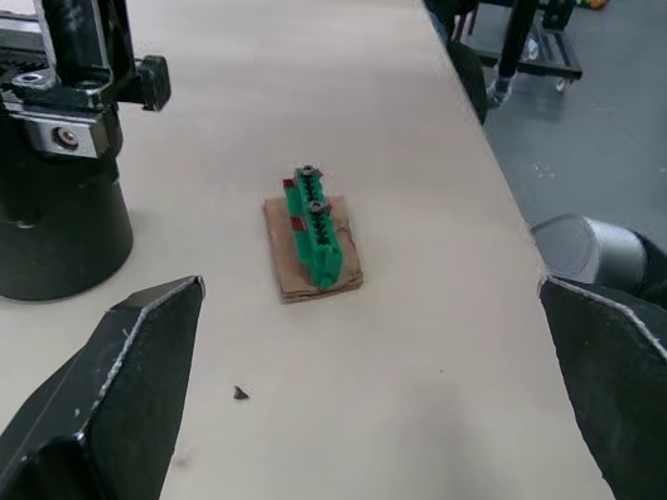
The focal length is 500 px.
the surface at (56, 52) range from camera ... 10.8 cm
the surface at (255, 214) range from camera ... 18.9 cm
the surface at (30, 426) range from camera ... 5.8 cm
the surface at (453, 384) range from camera ... 13.8 cm
